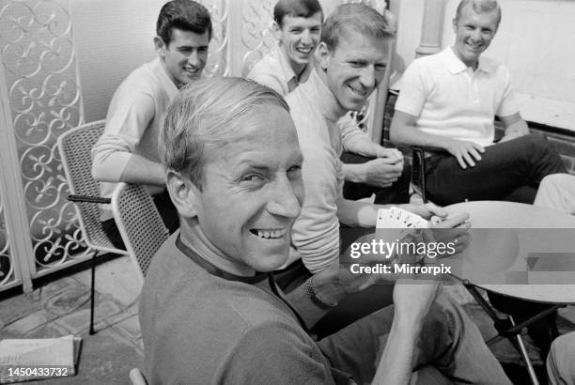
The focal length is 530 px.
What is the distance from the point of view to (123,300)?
3121 mm

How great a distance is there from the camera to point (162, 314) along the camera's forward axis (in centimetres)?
109

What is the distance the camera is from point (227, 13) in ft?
12.1

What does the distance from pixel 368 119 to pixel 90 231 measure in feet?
10.2

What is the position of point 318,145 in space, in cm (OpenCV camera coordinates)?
(11, -17, 194)

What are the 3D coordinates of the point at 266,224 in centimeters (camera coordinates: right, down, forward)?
(-4, 7, 112)

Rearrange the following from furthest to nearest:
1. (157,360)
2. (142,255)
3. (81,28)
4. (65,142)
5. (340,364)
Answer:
(81,28) > (65,142) > (142,255) > (340,364) > (157,360)

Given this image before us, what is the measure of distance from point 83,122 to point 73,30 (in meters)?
0.52

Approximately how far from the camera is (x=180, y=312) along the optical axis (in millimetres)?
1039

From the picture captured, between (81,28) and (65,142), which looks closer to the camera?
(65,142)

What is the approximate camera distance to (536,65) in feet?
14.3

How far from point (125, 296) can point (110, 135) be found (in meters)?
1.15

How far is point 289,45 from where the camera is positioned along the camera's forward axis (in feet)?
11.6

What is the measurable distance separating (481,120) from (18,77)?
2898 mm

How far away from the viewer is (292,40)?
352cm

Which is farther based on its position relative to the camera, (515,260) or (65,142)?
(65,142)

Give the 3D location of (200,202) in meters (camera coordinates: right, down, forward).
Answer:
(-0.18, 0.02, 1.12)

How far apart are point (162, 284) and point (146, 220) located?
1022 mm

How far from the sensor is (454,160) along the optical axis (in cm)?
325

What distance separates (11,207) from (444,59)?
2.85 metres

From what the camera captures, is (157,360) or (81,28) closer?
(157,360)

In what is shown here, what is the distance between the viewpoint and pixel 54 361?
2.54 meters

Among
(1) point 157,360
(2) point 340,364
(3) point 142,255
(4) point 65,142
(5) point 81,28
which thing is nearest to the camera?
(1) point 157,360
